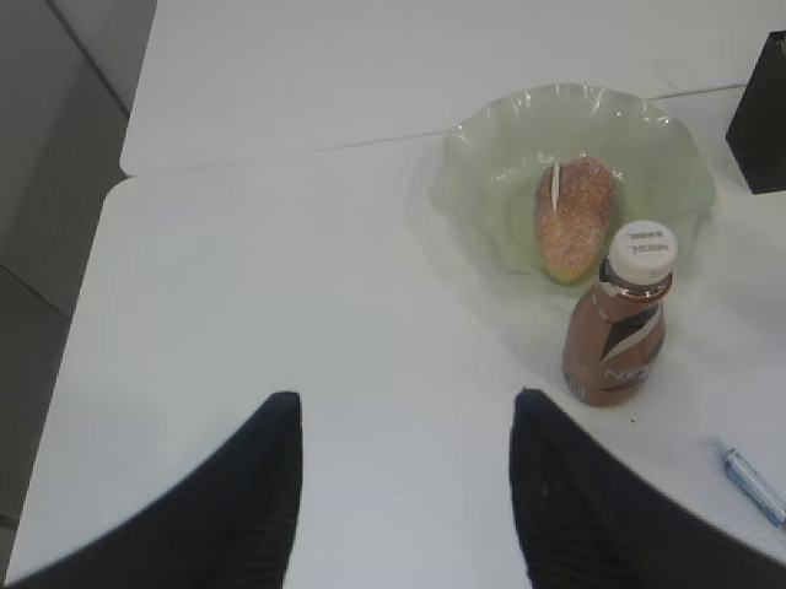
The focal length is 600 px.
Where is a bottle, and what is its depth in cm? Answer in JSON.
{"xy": [618, 328], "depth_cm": 35.2}
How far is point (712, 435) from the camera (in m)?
0.413
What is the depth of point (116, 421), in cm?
48.5
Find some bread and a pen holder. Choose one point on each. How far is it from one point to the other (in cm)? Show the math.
Bread: at (571, 230), depth: about 45.9 cm
Pen holder: at (757, 129), depth: about 50.3 cm
Offset in the image plane: about 18.6 cm
Depth offset = 50.3 - 45.9 = 4.4 cm
Total distance = sqrt(offset in the image plane^2 + depth offset^2) = sqrt(18.6^2 + 4.4^2) = 19.1 cm
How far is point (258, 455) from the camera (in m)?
0.091
